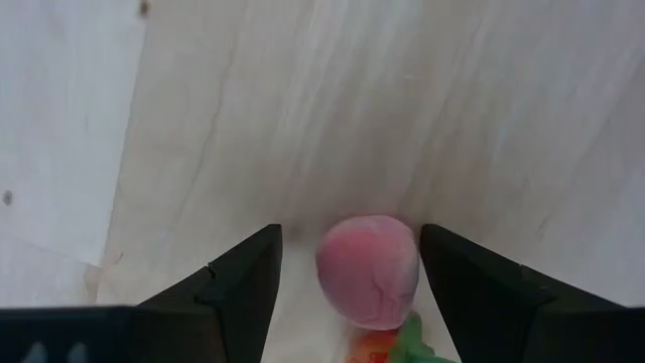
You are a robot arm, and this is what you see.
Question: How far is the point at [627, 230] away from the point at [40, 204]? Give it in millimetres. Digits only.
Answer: 198

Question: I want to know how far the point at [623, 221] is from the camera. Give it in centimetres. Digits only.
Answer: 10.2

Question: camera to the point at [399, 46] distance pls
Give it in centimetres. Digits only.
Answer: 9.4

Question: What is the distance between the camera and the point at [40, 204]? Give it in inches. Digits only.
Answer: 4.5

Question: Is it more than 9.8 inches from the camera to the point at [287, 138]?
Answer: No

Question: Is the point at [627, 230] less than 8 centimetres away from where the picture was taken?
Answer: No

